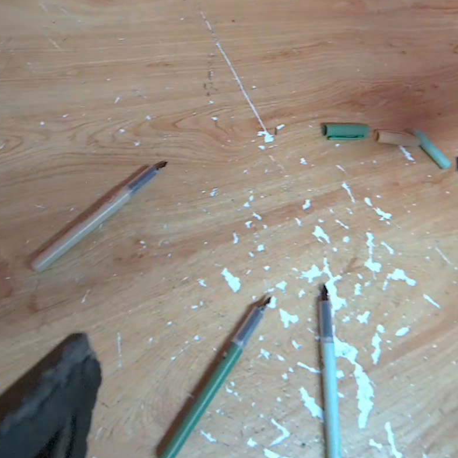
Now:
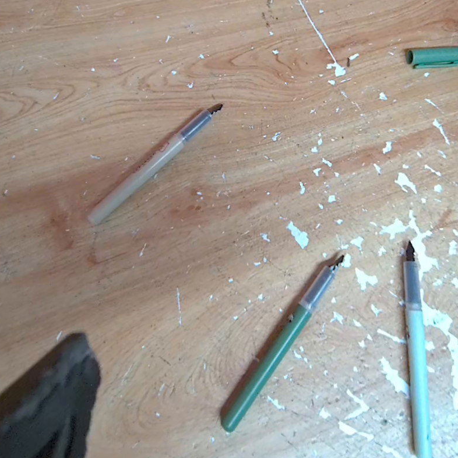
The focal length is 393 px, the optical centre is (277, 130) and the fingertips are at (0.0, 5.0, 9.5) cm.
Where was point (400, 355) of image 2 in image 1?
[316, 383]
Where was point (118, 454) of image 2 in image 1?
out of view
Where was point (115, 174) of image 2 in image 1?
[60, 223]
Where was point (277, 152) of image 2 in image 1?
[214, 206]
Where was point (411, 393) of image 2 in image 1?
[325, 417]
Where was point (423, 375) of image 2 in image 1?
[335, 400]
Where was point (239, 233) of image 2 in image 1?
[178, 279]
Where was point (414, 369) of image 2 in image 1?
[327, 395]
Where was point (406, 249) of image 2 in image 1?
[321, 291]
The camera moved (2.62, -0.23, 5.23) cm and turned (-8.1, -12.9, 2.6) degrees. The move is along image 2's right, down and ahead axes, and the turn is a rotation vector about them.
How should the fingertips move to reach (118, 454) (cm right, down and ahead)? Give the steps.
Match in image 1: out of view, so can't triangulate
Depth by eye ≈ 22.8 cm
Right of the camera ≈ -9.3 cm
Down from the camera ≈ 17.7 cm
Offset = (right, down, depth) − fingertips = (-9.3, 17.7, 22.8) − (0.0, 5.0, 9.5) = (-9.3, 12.7, 13.3) cm
Between the fingers? no
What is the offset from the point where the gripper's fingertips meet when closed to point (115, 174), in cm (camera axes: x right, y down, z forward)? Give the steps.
Match in image 1: (60, 223)
Lens distortion: small
Corrected for the turn = (60, 223) rotated by (8.1, 12.9, -2.6) degrees = (170, 167)
Disparity in x = 170 − 115 = 55 px
Pixels from centre = 170 − 277 = -107 px
Depth = (focal length × move right − pixels from centre × move ahead) / disparity = (393 × 2.62 − (-107) × 5.23) / 55 = (1029.66 − (-559.61)) / 55 = 1589.27 / 55 = 28.9 cm
Right of the camera ≈ -12.0 cm
Down from the camera ≈ 3.1 cm
Offset = (right, down, depth) − fingertips = (-12.0, 3.1, 28.9) − (0.0, 5.0, 9.5) = (-12.0, -1.9, 19.4) cm
Between the fingers? no
